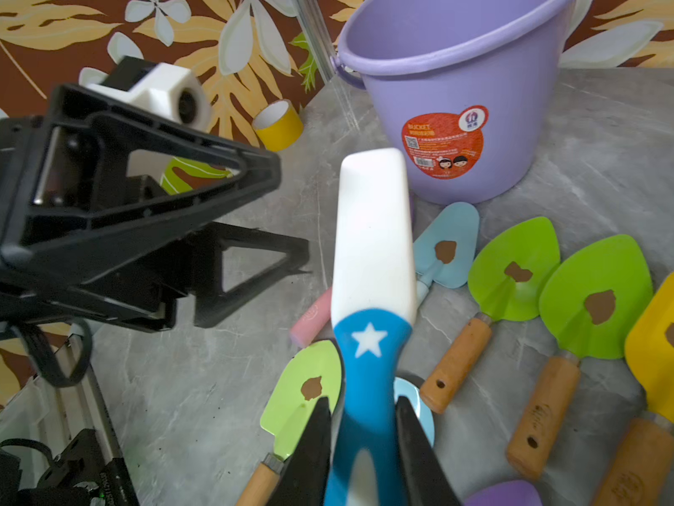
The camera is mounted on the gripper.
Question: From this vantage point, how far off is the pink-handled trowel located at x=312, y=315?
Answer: 31.1 centimetres.

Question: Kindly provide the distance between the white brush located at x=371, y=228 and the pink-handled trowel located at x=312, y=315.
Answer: 20.5 centimetres.

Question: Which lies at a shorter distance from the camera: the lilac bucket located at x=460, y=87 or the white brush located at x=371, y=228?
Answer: The white brush.

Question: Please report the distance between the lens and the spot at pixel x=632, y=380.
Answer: 19.1 centimetres.

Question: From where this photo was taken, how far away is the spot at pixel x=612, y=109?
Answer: 31.3 centimetres.

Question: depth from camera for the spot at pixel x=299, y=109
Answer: 69.5 centimetres.

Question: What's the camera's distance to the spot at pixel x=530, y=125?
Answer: 25.0 centimetres.

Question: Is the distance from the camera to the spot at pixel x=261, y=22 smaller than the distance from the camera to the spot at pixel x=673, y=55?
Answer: Nope.

